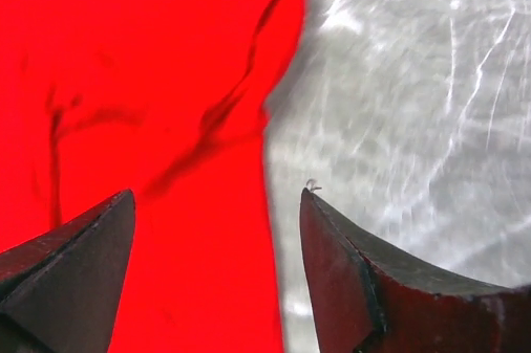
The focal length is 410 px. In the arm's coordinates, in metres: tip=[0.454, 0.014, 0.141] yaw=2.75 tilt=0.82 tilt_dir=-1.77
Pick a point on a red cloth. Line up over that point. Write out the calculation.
Red cloth: at (106, 58)
Going straight down, the gripper lands at: (260, 164)
Offset right in the image ≈ -0.103 m
Offset up in the image ≈ 0.070 m
Image right, in the arm's axes = (cos(yaw), sin(yaw)) = (cos(2.75), sin(2.75)) = (-0.924, 0.382)
Image up, in the arm's axes = (-sin(yaw), cos(yaw)) = (-0.382, -0.924)
Move = offset right × image right + offset up × image up = -0.103 × (-0.924, 0.382) + 0.070 × (-0.382, -0.924) = (0.068, -0.104) m
Target = tip + move = (0.454, 0.014) + (0.068, -0.104) = (0.522, -0.090) m
Length of the move = √(0.068² + (-0.104)²) = 0.124 m
Lined up to begin with (within 0.02 m)? 0.124 ≥ 0.02, so no
